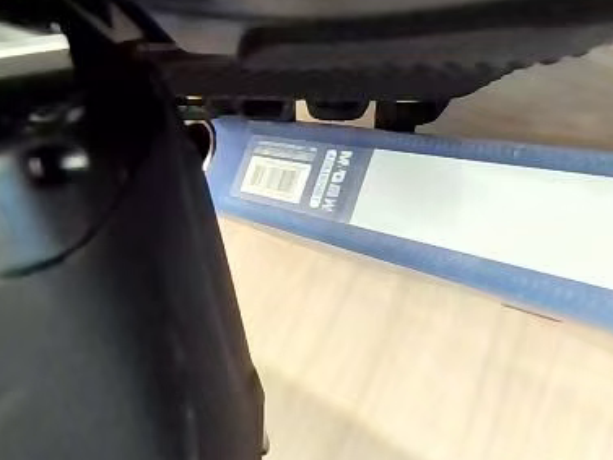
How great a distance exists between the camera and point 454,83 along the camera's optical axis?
0.09m

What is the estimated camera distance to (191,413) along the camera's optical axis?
62mm

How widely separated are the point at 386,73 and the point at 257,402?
0.06m

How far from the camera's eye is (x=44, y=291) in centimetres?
4.7

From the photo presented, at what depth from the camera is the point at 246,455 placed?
0.251ft

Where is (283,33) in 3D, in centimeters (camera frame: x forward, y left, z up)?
(5.1, 0.2, 2.1)

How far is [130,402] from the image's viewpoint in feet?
0.18

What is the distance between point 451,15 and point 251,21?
0.02m

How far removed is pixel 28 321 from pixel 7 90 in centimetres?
2.4

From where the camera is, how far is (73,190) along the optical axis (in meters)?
0.05

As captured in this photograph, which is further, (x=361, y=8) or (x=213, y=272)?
(x=213, y=272)

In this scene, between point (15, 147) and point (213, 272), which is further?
point (213, 272)

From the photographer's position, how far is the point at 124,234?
0.05m

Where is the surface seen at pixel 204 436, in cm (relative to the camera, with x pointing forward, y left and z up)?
(6.4, 1.4, -2.7)

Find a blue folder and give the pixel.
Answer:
(545, 220)

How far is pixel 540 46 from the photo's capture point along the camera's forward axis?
0.05 m

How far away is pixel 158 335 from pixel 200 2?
1.45 inches
